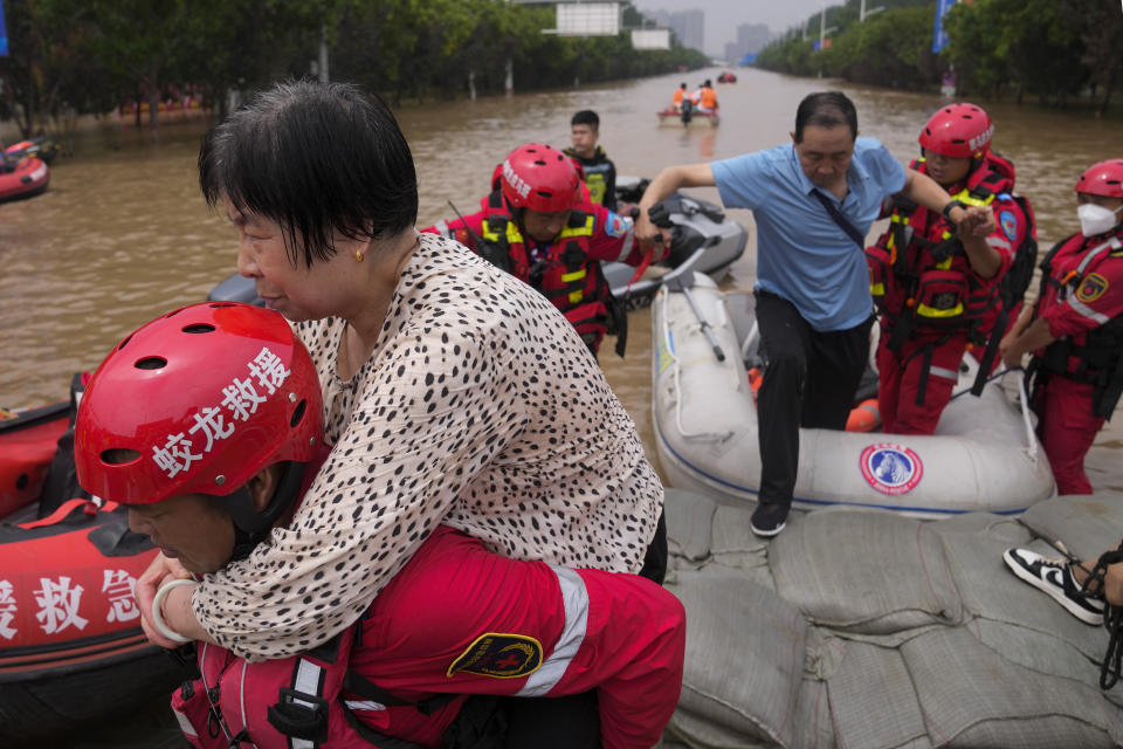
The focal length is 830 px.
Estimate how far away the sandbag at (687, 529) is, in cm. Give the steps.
Endpoints: (690, 491), (690, 562)
Real span: about 31.7 cm
Span in the image = 562 - 491 = 71 px
Depth = focal length * real span / span in the image = 830 * 31.7 / 71 = 370.6 cm
